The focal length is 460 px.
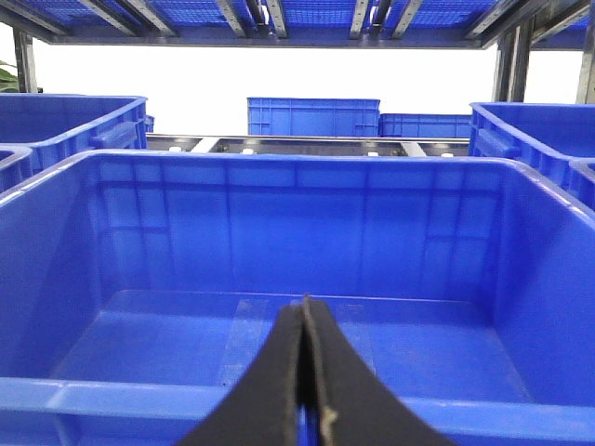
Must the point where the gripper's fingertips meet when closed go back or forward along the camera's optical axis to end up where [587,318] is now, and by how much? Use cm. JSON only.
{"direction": "forward", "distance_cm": 19.3}

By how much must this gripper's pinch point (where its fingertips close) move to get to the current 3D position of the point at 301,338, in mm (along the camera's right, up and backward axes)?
(-2, 6, 22)

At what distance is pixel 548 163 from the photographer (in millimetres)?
487

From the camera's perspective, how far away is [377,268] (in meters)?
0.49

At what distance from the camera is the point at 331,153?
114.2cm

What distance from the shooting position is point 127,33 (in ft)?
6.67

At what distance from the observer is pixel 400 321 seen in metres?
0.47

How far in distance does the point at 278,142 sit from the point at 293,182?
27.42 inches

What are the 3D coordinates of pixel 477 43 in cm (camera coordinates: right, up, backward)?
(82.4, 76.4, -208.1)

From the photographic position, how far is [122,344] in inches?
17.02

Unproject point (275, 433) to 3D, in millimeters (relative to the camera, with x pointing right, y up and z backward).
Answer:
(-3, -30, -64)

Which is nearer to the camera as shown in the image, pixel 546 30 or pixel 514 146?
pixel 514 146

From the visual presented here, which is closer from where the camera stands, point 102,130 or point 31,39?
point 102,130

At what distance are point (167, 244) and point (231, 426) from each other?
1.451 feet

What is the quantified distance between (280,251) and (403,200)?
138 millimetres

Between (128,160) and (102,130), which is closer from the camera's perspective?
(128,160)

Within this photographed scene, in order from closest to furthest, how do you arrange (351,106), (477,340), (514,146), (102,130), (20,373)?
(20,373)
(477,340)
(514,146)
(102,130)
(351,106)

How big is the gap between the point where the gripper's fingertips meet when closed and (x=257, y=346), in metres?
0.33

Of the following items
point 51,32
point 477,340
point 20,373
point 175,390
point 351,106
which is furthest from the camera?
point 51,32

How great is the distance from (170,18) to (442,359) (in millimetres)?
1898

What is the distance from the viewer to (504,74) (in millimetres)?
1850

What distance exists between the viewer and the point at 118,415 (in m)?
0.17

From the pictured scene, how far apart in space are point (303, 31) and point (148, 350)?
1.90m

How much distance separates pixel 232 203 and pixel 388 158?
163mm

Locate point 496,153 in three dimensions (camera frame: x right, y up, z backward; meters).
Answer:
(0.268, 0.078, -0.610)

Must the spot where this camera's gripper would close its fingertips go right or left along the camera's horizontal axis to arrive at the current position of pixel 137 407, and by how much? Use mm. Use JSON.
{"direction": "left", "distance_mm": 60}

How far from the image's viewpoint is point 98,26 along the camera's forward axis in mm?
2033
